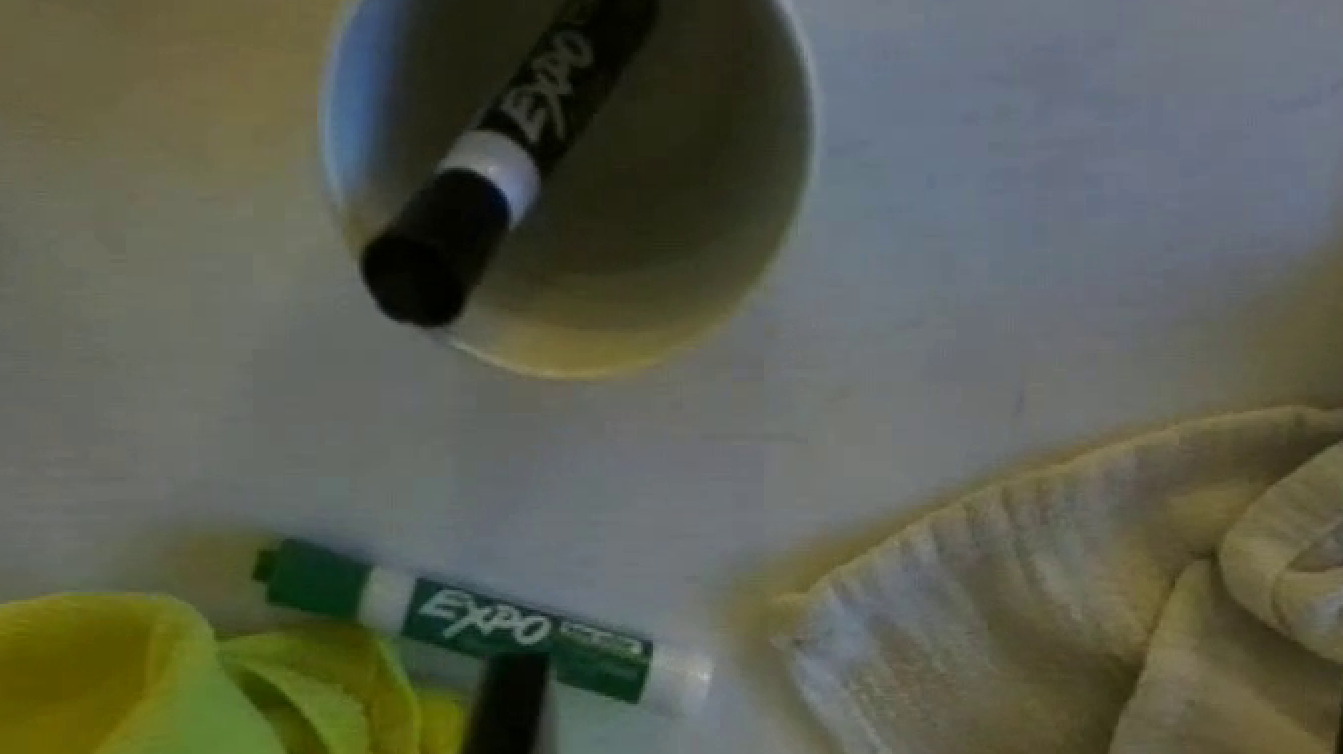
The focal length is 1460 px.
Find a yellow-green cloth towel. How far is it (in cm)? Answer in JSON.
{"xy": [140, 739], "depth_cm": 32.8}
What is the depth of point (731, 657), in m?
0.40
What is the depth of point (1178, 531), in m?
0.37
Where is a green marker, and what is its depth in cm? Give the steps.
Position in the image: (318, 579)
Opposite edges: (257, 564), (706, 690)
Apparent size = √((706 - 257)² + (690 - 564)²) = 466 px
True size ≈ 12.0 cm
Depth = focal length × true size / apparent size = 1460 × 12.0 / 466 = 37.6 cm
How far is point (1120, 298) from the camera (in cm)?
35.0
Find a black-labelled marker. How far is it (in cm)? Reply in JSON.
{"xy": [424, 260], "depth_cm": 22.9}
